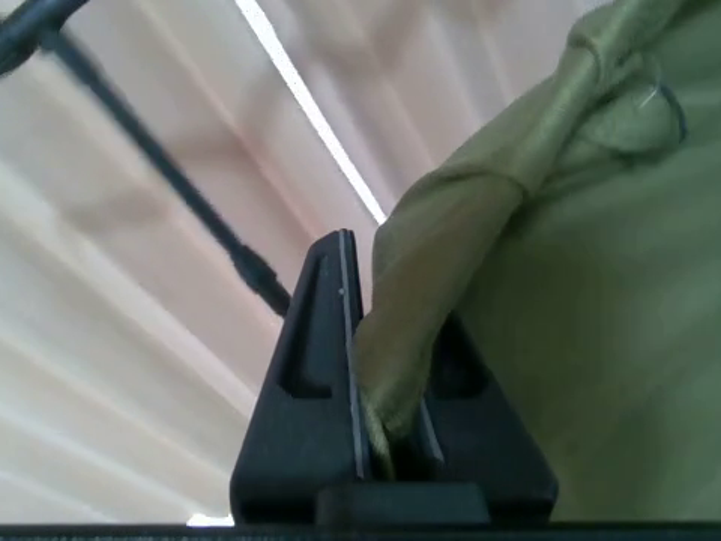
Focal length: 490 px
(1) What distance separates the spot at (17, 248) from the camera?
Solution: Around 0.726 metres.
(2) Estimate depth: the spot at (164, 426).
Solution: About 0.992 metres from the camera.
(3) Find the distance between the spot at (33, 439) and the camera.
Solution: It's 0.962 metres away.
